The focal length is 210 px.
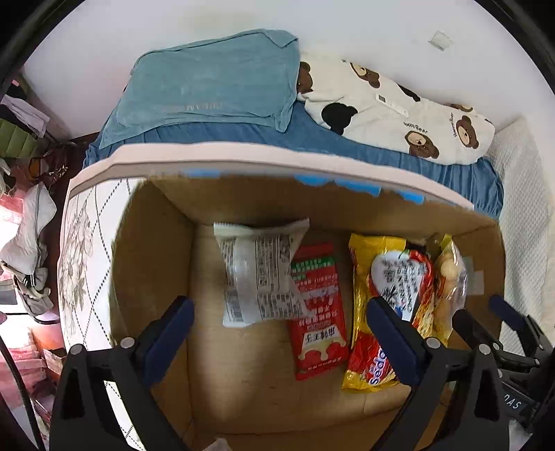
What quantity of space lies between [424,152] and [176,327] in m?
0.916

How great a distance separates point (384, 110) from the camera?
2.098 feet

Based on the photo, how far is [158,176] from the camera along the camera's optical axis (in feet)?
0.328

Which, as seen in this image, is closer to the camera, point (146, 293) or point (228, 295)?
point (146, 293)

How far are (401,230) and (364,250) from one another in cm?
4.4

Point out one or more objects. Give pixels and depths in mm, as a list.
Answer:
- cardboard box (167, 222): 137 mm
- red packet (319, 312): 191 mm
- white packet (258, 274): 161 mm
- bed (382, 153): 664 mm

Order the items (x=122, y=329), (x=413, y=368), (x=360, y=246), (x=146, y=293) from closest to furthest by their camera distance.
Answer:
1. (x=413, y=368)
2. (x=122, y=329)
3. (x=146, y=293)
4. (x=360, y=246)

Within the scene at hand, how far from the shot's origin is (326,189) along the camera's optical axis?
0.112 meters

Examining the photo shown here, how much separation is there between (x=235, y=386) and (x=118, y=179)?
0.267 metres

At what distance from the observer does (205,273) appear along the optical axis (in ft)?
0.624

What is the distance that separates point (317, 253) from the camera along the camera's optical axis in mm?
202

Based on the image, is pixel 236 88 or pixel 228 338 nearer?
pixel 228 338

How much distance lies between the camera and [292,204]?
13.7cm

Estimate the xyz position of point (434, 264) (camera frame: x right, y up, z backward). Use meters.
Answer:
(0.176, -0.033, -0.194)

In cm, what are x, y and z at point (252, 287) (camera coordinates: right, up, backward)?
(-2.0, -4.0, -16.0)

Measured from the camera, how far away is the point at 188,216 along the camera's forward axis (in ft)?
0.546

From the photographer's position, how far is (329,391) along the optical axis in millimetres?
183

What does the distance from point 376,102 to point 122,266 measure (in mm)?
875
